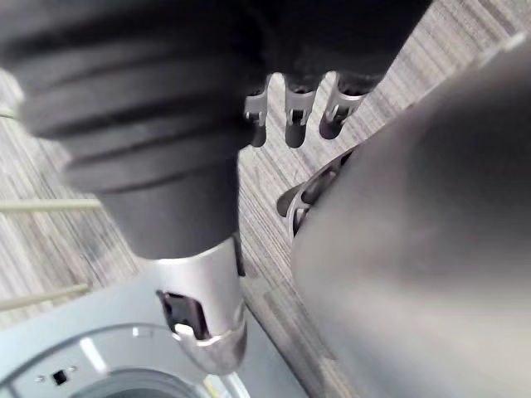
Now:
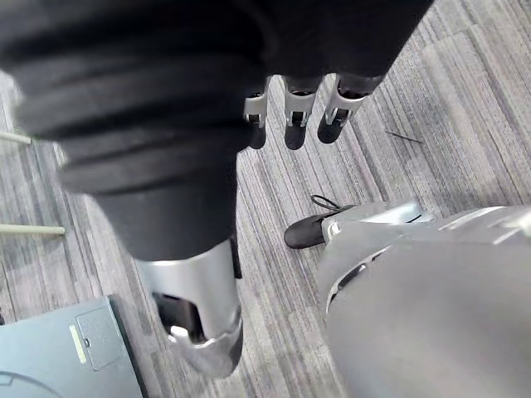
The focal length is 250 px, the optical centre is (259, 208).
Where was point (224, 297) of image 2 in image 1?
on the gripper
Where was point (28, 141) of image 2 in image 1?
hidden
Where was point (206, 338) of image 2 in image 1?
on the gripper
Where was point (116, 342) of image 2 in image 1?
hidden
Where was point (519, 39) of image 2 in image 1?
out of view
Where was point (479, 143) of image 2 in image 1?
out of view
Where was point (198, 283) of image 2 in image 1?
on the gripper
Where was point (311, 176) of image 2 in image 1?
hidden
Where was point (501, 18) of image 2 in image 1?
out of view
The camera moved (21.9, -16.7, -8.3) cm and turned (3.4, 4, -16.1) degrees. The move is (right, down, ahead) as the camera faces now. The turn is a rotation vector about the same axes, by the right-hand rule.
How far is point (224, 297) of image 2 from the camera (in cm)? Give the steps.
Same point in image 1: it moves with the camera, so can't triangulate
Depth by eye ≈ 7.1 cm
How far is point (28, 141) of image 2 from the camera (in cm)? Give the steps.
Same point in image 1: hidden, so can't triangulate
Depth by eye ≈ 84.5 cm
